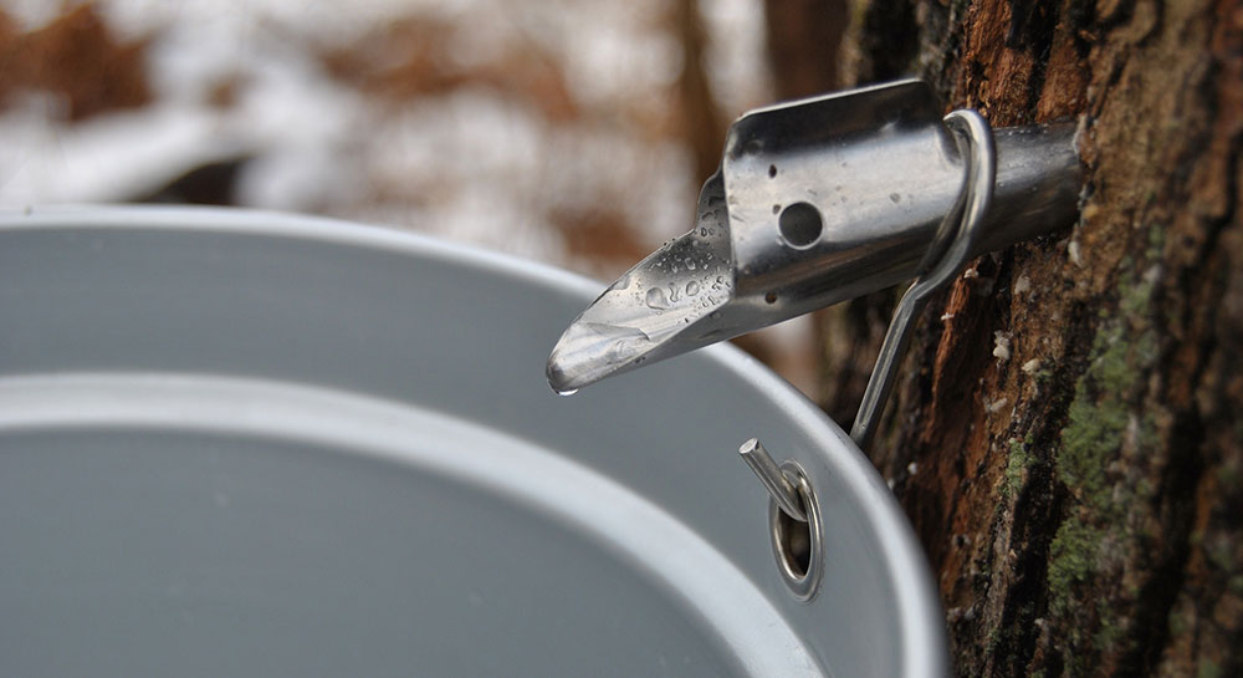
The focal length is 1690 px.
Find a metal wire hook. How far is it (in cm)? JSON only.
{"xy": [940, 274], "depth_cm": 22.1}
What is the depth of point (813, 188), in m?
0.211
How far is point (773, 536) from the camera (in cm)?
23.5
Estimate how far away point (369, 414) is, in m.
0.283
